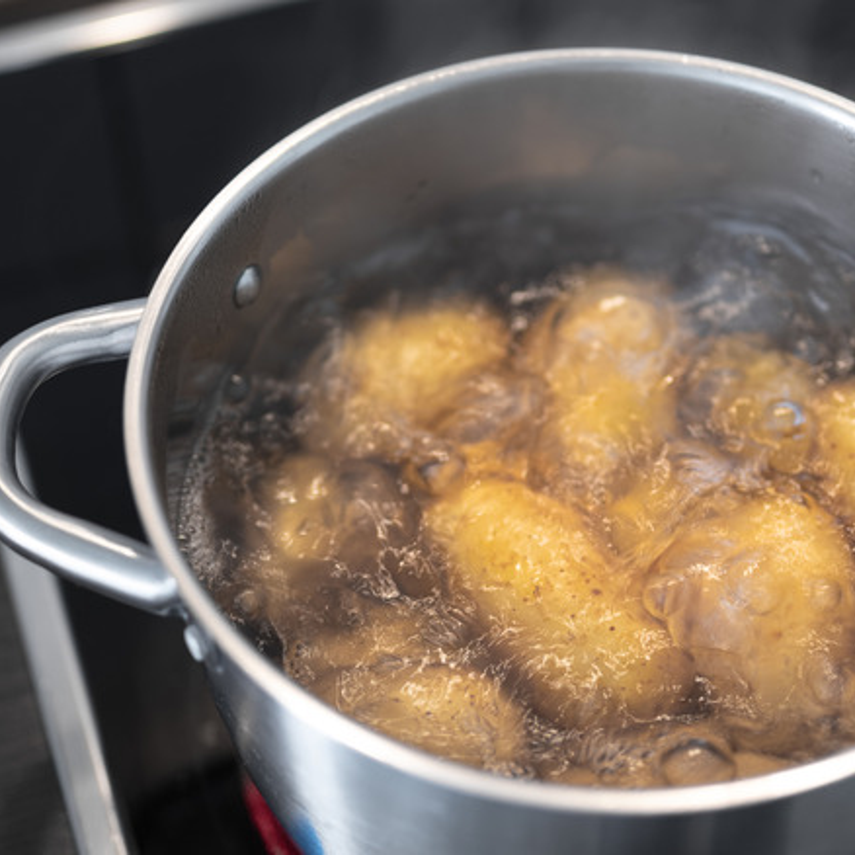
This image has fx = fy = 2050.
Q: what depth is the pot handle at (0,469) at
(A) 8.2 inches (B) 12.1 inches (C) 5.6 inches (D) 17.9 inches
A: (D)
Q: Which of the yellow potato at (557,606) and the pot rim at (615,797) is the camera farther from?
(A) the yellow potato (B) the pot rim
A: (A)
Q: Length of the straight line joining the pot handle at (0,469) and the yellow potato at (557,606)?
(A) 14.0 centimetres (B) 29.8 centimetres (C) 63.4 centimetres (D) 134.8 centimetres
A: (A)
